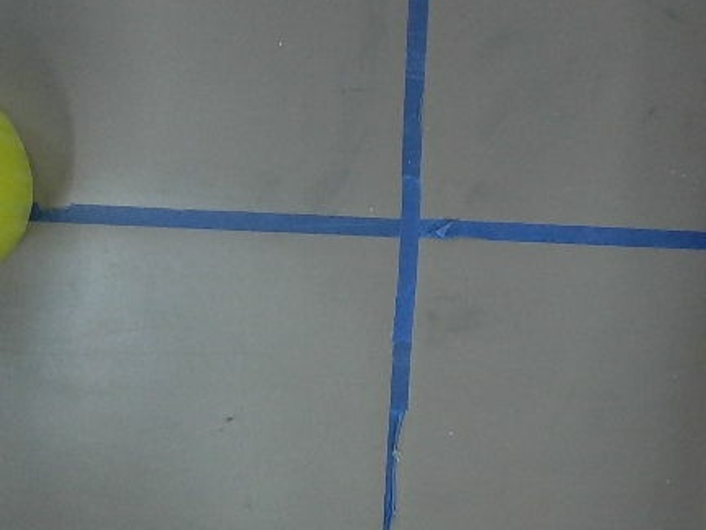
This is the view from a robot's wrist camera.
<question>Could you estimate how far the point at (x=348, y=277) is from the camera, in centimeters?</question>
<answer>40.7 cm</answer>
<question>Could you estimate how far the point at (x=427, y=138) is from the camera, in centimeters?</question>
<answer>39.2 cm</answer>
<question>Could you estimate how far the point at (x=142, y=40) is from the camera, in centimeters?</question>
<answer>38.9 cm</answer>
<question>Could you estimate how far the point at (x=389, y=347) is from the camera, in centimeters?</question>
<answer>41.3 cm</answer>
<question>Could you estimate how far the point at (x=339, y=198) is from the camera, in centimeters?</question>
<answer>39.9 cm</answer>
